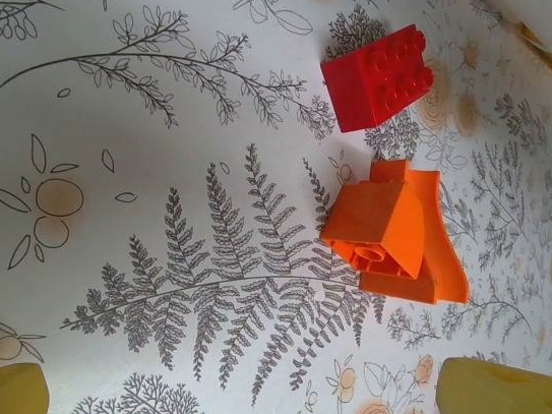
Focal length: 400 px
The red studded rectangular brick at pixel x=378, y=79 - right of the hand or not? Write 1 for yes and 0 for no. 1
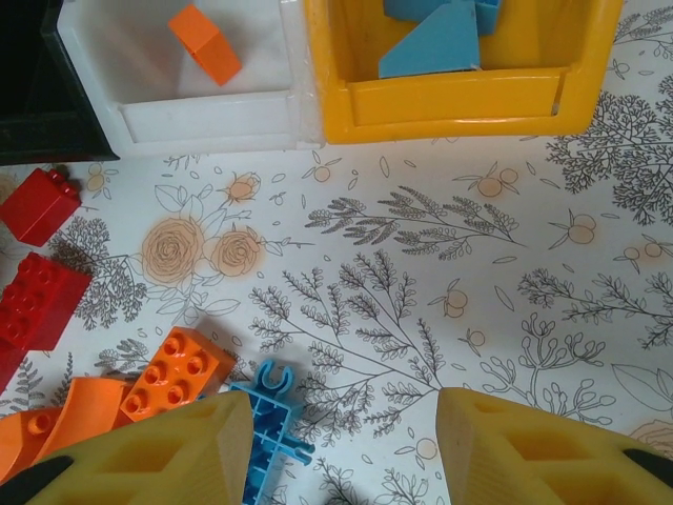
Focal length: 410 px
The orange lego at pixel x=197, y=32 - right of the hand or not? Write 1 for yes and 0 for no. 0
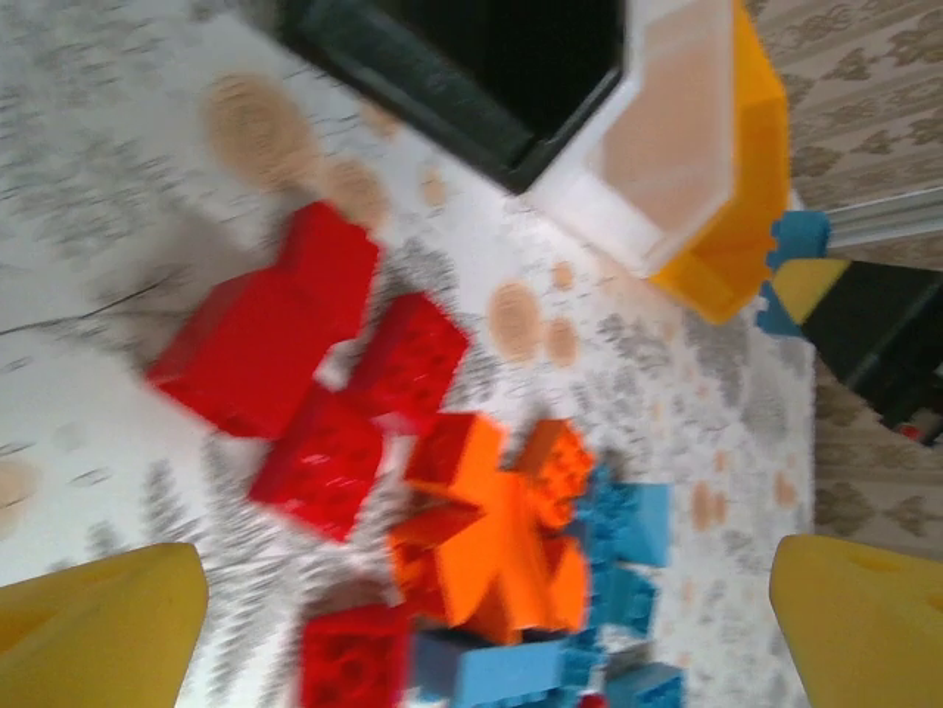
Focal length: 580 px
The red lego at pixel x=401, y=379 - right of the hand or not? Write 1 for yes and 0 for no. 0
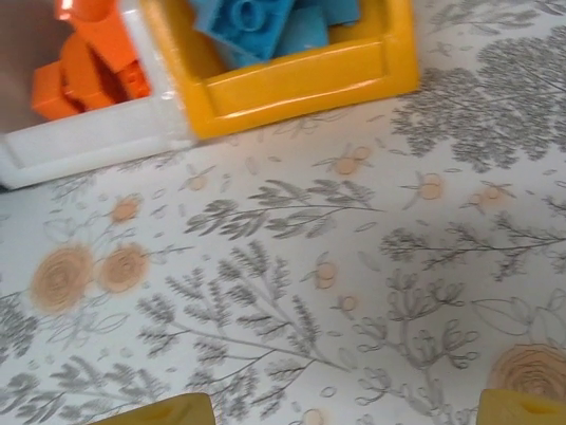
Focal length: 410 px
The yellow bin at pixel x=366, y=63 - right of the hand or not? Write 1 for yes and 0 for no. 1
